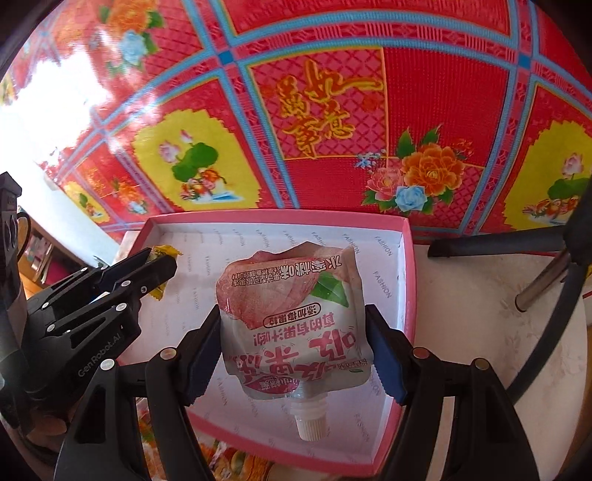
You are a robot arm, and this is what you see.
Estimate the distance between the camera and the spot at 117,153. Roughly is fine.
The image puts the spot at 117,153 at a depth of 15 cm.

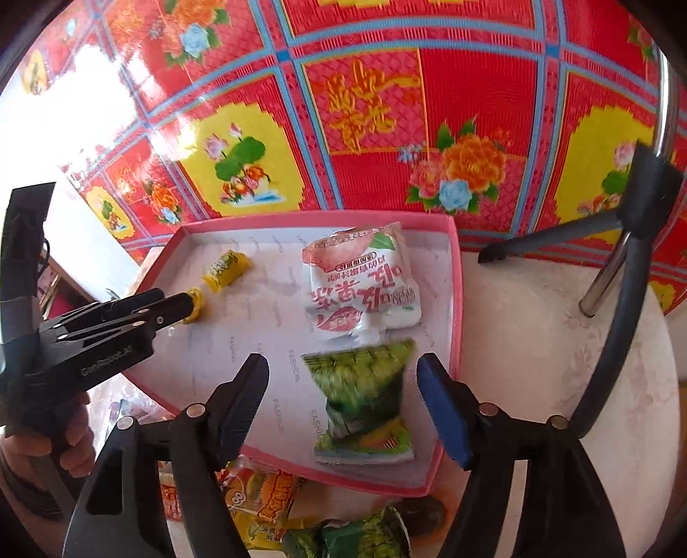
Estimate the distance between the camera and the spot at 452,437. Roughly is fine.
The image puts the spot at 452,437 at a depth of 7 cm.

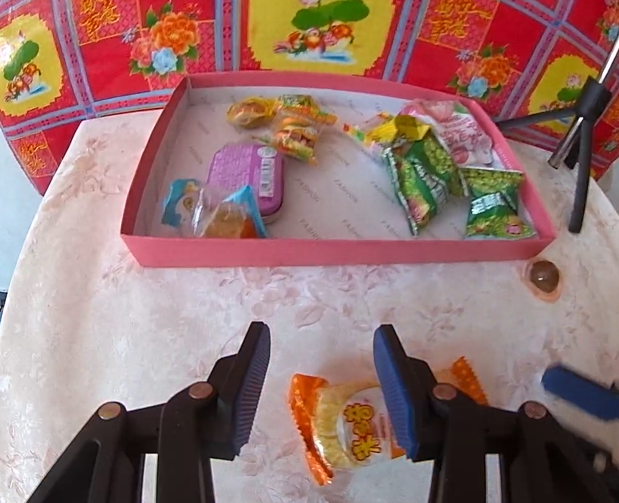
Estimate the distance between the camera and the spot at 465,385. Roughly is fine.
The image puts the spot at 465,385 at a depth of 14 cm.

